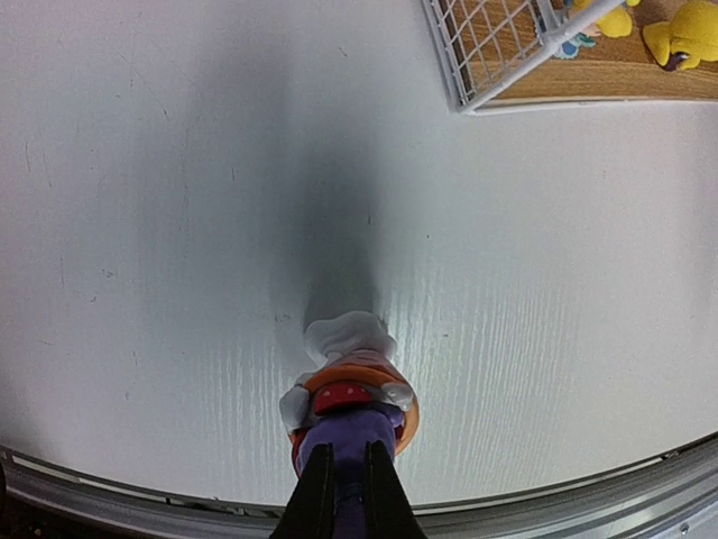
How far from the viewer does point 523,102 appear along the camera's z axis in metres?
0.159

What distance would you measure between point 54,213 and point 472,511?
0.287 m

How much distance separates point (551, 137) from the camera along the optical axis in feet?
0.545

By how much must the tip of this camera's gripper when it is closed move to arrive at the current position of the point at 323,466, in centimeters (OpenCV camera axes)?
(-0.5, -0.6, -1.4)

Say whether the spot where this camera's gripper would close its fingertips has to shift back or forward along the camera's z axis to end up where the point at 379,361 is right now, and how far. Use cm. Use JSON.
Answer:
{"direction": "forward", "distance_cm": 4.5}

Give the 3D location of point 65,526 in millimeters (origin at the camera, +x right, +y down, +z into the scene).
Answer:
(-181, 168, 156)

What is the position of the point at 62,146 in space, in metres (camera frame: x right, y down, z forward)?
(-0.147, -0.060, 0.152)

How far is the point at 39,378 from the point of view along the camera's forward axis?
0.538 ft

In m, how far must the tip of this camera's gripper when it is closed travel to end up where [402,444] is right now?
0.036

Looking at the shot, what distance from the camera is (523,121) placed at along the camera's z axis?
0.539ft

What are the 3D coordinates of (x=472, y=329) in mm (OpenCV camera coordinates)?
(59, 32, 174)

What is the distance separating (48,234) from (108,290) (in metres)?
0.048

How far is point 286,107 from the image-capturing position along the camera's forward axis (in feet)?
0.518

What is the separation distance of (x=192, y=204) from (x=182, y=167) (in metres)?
0.018

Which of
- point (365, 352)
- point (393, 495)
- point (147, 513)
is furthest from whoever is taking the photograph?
point (147, 513)

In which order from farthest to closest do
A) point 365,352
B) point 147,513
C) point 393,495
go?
point 147,513
point 365,352
point 393,495

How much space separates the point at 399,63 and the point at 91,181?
15.8 centimetres

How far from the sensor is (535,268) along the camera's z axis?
0.173 meters

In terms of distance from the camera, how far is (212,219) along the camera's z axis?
0.530 ft

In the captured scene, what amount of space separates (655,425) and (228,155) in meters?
0.319

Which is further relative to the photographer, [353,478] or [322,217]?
[322,217]

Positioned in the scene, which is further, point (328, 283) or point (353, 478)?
point (328, 283)

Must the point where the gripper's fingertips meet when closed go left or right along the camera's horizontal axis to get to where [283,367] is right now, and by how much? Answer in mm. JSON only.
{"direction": "left", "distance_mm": 30}

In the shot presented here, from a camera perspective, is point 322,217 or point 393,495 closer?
point 393,495

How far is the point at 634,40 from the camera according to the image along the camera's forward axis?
0.150 metres

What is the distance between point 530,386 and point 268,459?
0.142 meters

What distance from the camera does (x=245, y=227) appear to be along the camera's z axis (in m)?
0.163
